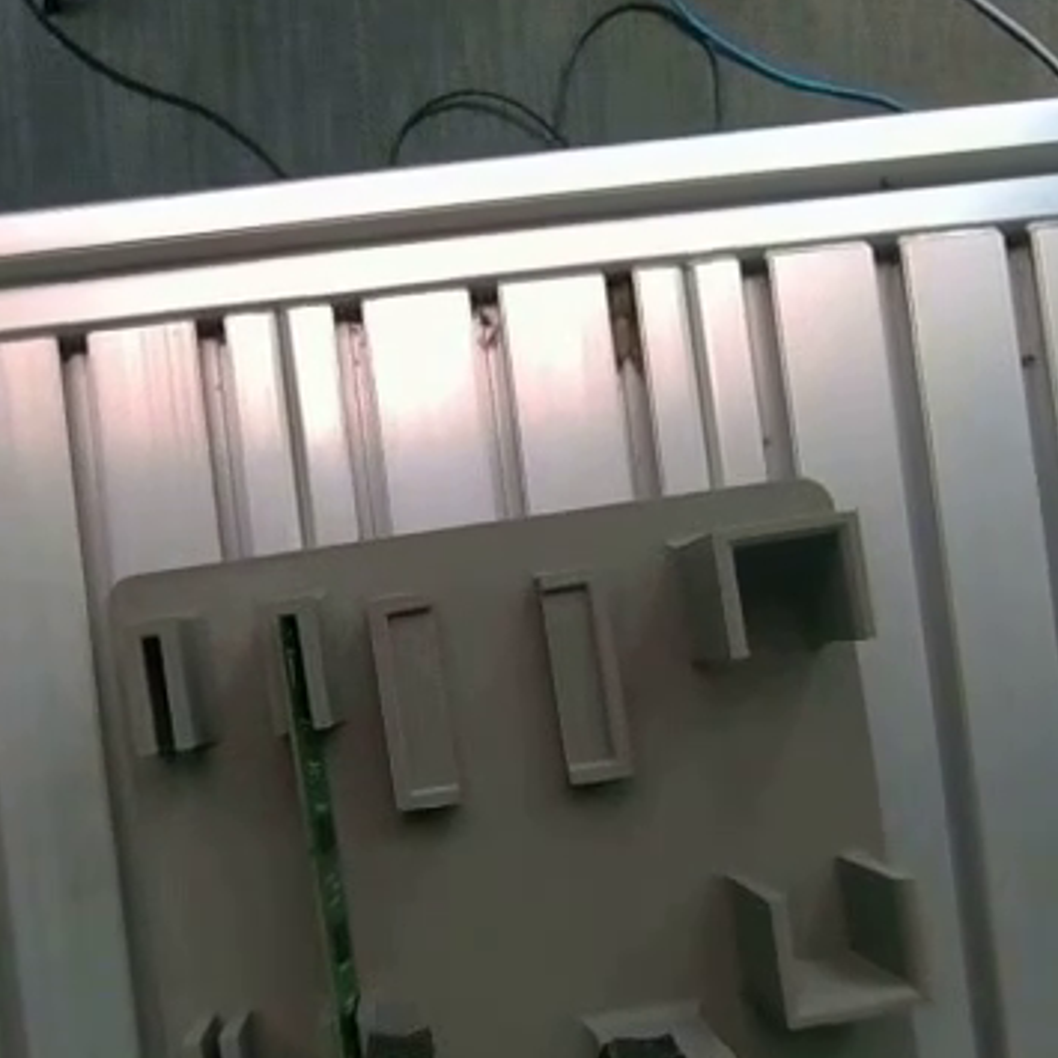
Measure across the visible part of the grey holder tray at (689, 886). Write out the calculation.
True size ≈ 20.0 cm
Edges: (149, 970), (878, 862)
Size in pixels = √((878 - 149)² + (970 - 862)²) = 737 px
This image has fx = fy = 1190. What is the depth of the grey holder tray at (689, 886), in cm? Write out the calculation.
Distance = focal length · true size / size in pixels = 1190 · 20.0 / 737 = 32.3 cm
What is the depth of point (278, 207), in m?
0.338
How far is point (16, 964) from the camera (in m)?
0.332
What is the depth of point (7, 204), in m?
1.175
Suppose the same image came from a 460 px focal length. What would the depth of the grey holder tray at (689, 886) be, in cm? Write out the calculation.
Distance = focal length · true size / size in pixels = 460 · 20.0 / 737 = 12.5 cm
